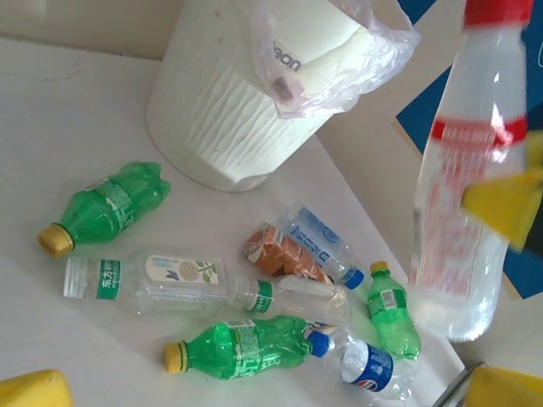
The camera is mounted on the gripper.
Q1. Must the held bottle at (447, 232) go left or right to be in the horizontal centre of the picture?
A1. left

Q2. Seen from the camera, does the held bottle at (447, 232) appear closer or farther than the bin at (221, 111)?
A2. closer

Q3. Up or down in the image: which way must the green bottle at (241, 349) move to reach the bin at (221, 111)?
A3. up

